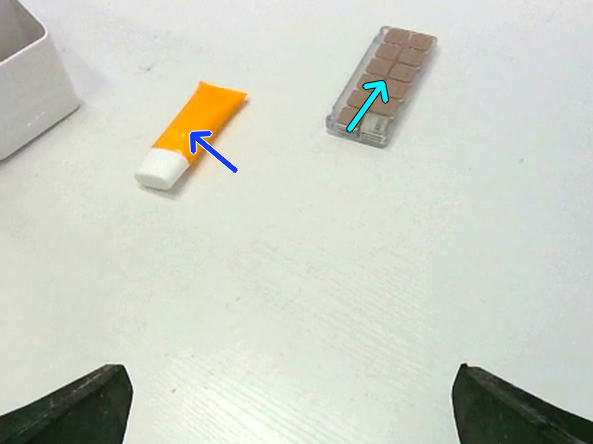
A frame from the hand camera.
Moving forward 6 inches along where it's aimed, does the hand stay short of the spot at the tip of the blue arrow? yep
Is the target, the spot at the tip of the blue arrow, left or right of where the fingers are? left
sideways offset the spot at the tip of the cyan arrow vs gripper right: 3.0 inches
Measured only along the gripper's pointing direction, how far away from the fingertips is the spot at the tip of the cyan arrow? 13.5 inches
